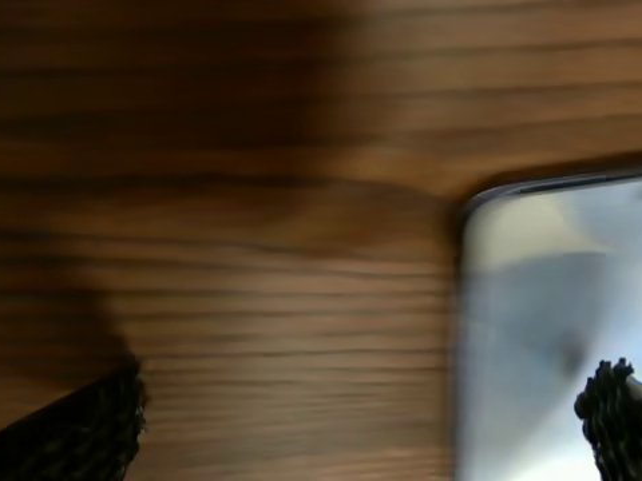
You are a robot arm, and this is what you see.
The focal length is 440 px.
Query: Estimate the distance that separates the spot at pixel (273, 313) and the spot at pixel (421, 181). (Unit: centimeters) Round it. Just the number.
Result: 4
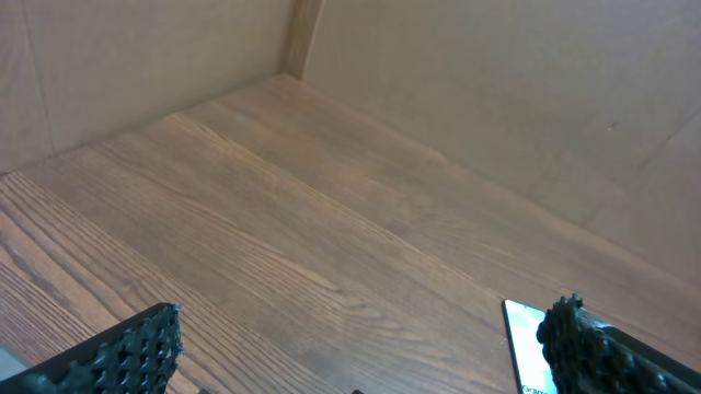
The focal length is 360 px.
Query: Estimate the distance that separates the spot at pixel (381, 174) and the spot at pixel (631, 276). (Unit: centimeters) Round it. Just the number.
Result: 58
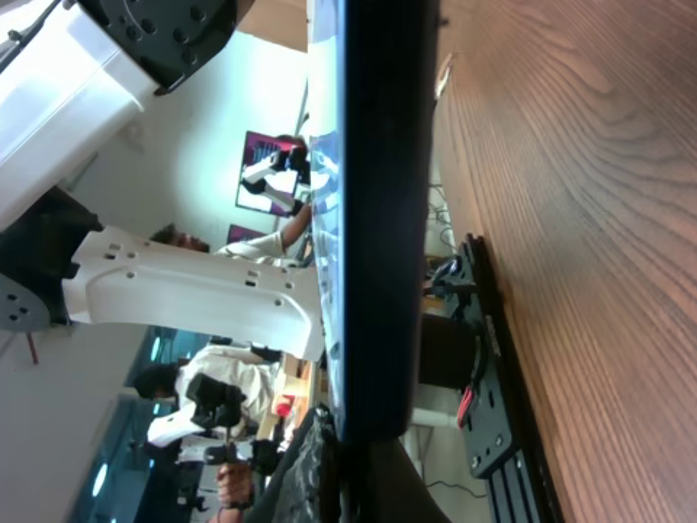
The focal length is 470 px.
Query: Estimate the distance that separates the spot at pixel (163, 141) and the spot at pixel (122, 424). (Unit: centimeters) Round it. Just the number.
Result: 253
